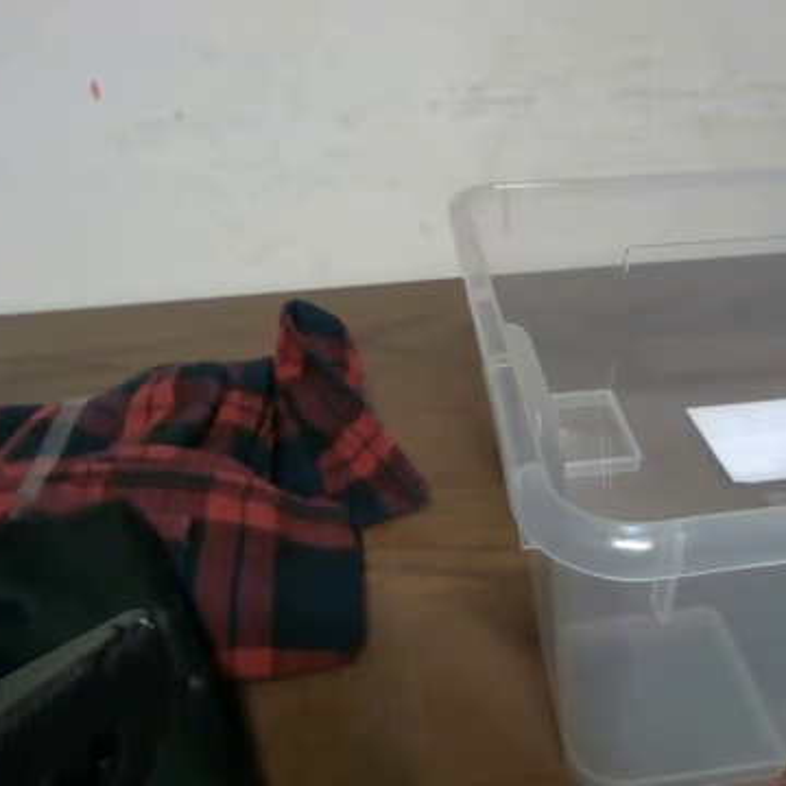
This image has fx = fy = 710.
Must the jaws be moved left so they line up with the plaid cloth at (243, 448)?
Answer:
Yes.
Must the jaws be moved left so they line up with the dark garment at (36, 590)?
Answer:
Yes.
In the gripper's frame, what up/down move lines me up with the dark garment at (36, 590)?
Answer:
Down: 9.6 centimetres.
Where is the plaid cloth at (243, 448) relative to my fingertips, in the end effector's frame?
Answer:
Left: 11.9 centimetres / down: 9.8 centimetres / forward: 21.9 centimetres.
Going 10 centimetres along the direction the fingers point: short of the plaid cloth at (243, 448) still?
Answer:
Yes.
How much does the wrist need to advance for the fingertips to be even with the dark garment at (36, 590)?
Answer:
Approximately 11.8 centimetres.
